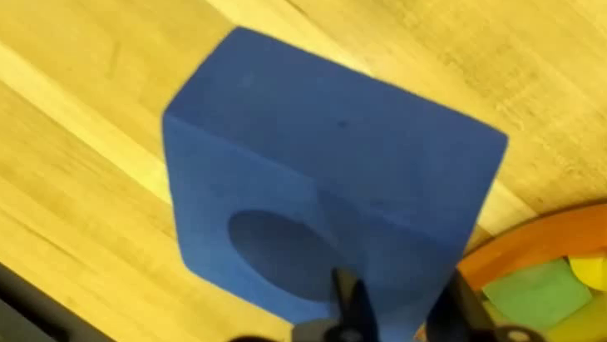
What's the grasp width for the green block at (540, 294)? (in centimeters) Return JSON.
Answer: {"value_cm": 4}
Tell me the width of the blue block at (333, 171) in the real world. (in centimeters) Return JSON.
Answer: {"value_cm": 8}
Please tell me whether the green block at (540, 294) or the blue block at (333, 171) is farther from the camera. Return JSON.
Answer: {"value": "green block"}
